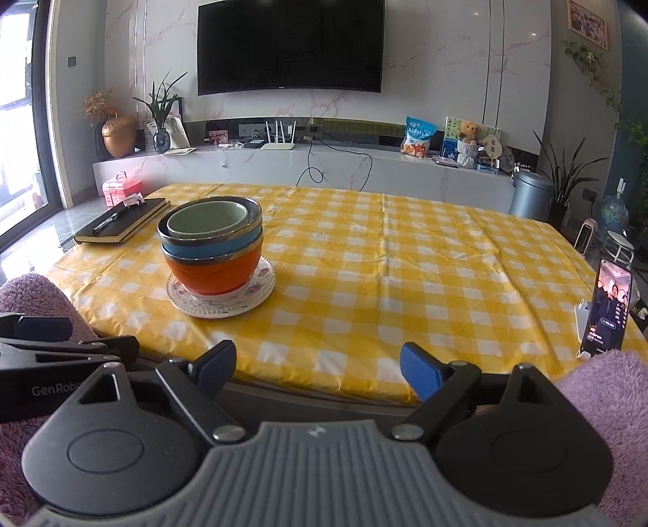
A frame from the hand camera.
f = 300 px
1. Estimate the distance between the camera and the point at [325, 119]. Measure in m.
1.80 metres
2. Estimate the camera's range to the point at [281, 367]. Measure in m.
0.30 metres
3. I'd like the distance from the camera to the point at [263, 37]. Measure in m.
1.45 metres
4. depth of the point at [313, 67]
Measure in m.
1.54 metres
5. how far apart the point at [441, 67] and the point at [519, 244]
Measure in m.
1.56 metres
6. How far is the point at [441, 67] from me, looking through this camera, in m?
1.47 metres
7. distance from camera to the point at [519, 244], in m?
0.57 metres
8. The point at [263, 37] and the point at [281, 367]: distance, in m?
1.97 metres
